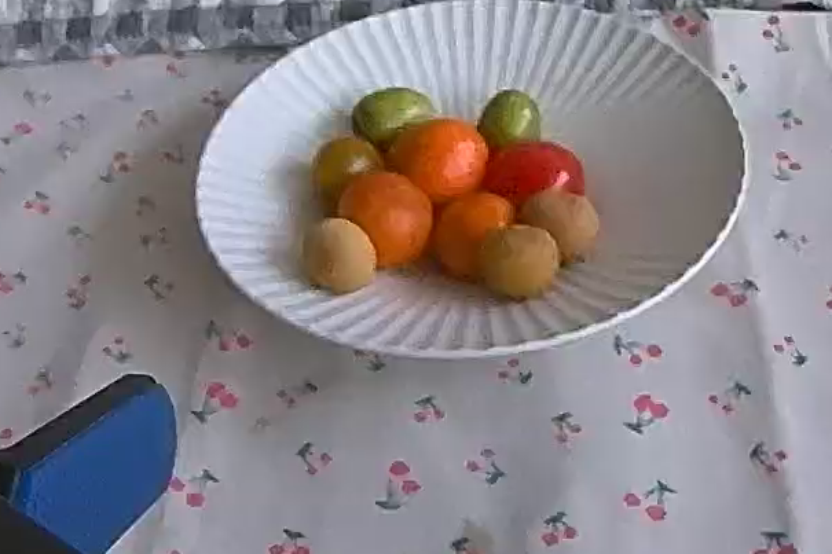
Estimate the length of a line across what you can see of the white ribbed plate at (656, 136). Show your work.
Actual span ~ 21.1 cm
Opposite edges: (197, 179), (744, 179)
Apparent span = 744 - 197 = 547 px
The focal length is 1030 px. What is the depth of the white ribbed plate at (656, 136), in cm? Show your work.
Depth = focal length * actual span / apparent span = 1030 * 21.1 / 547 = 39.7 cm
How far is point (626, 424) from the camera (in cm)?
34.0
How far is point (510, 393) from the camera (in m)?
0.354
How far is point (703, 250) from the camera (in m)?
0.350
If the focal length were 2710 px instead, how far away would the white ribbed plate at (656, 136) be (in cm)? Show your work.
Depth = focal length * actual span / apparent span = 2710 * 21.1 / 547 = 104.5 cm
